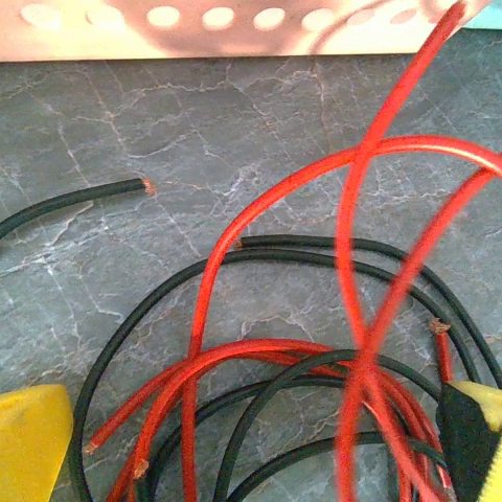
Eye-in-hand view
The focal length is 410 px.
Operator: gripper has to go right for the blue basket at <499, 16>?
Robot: Yes
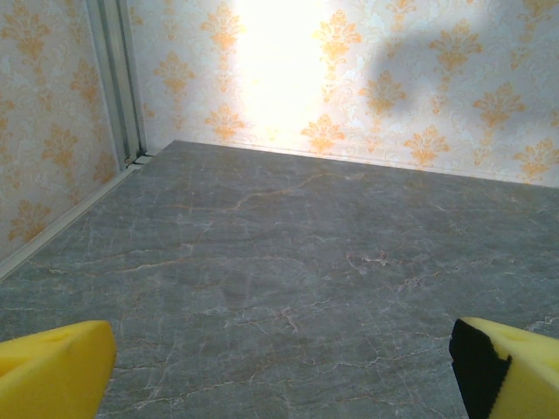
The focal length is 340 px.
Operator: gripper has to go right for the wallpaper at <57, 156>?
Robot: No
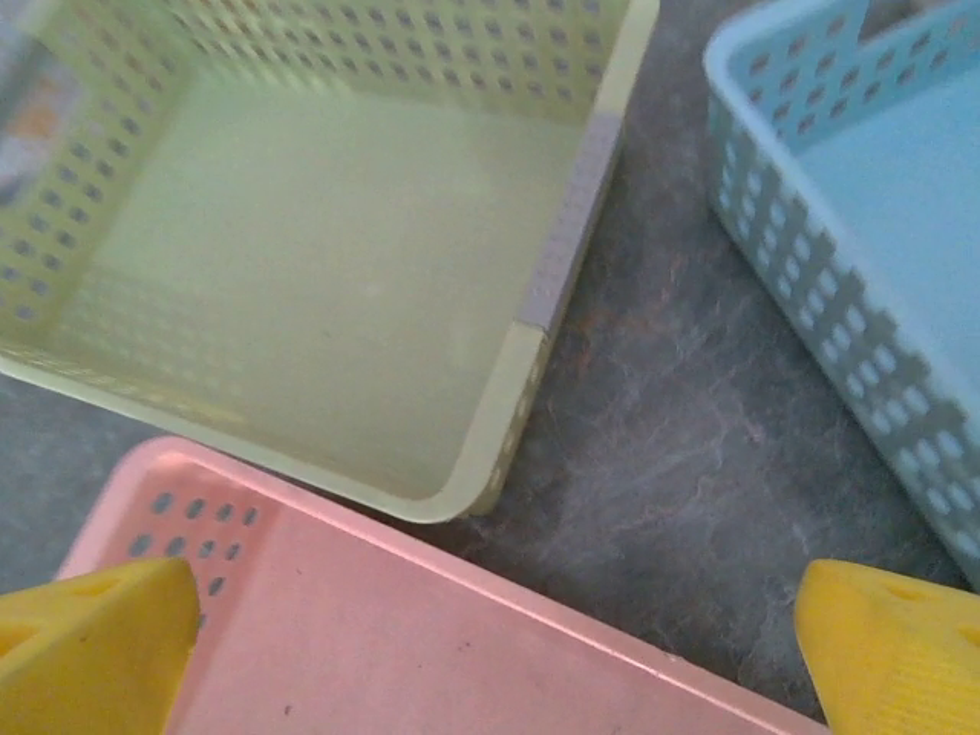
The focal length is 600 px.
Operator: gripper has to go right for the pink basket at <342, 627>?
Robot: No
